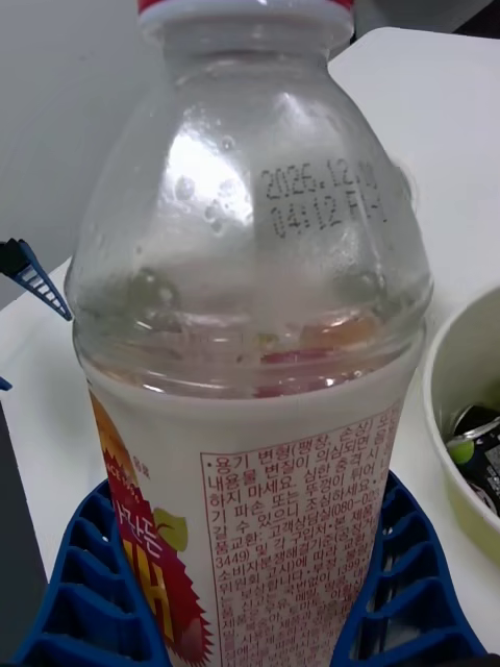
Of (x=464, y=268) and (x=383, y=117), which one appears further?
(x=383, y=117)

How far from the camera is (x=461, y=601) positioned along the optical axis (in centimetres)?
37.3

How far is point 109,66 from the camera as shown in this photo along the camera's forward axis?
1.13 meters

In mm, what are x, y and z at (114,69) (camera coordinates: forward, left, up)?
(1142, 372, 755)

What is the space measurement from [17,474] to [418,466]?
1.779ft

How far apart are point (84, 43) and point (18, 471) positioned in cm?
108.8

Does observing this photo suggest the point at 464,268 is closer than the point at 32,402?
Yes

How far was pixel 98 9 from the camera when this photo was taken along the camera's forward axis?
104.5cm

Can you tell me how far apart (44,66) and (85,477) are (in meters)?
1.07

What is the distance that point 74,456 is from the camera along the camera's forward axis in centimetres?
58.4

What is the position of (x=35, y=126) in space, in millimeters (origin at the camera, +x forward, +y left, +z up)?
(1112, 577, 577)

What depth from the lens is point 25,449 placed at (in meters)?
0.61

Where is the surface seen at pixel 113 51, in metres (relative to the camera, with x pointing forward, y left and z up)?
(1.116, 0.367, 0.787)

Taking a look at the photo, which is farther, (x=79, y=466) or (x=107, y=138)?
(x=107, y=138)

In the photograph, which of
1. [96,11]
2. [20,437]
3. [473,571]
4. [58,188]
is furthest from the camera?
[58,188]

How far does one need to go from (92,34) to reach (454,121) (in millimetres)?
948

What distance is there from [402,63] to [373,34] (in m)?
0.18

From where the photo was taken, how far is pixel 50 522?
0.53 meters

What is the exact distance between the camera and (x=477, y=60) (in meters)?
0.78

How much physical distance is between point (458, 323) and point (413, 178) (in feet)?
1.50

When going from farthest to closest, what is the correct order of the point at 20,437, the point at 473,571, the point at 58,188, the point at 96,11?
the point at 58,188 > the point at 96,11 > the point at 20,437 > the point at 473,571

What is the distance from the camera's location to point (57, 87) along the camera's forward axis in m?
1.09

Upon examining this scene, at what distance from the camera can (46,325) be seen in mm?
782
